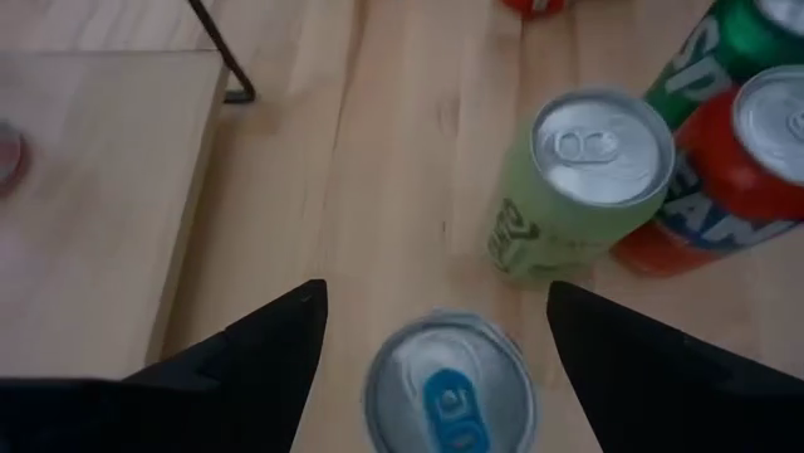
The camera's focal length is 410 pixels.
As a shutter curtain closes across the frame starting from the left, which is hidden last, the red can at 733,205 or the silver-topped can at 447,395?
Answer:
the red can
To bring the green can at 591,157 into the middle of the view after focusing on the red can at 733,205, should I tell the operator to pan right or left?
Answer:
left
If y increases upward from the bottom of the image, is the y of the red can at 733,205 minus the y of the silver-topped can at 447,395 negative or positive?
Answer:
positive
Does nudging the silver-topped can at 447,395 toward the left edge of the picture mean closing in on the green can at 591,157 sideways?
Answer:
no
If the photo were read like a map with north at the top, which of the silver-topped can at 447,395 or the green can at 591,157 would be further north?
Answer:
the green can
